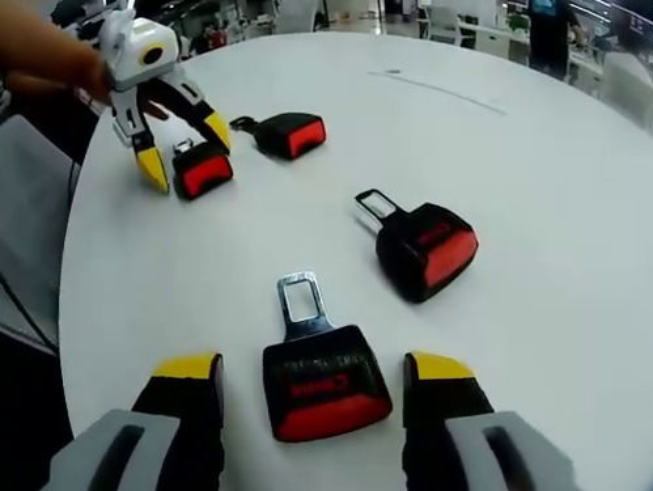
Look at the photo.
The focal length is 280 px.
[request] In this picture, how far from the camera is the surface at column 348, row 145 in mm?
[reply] 277 mm
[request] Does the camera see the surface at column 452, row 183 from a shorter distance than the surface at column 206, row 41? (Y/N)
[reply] Y
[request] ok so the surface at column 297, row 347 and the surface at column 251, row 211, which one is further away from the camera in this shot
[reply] the surface at column 251, row 211
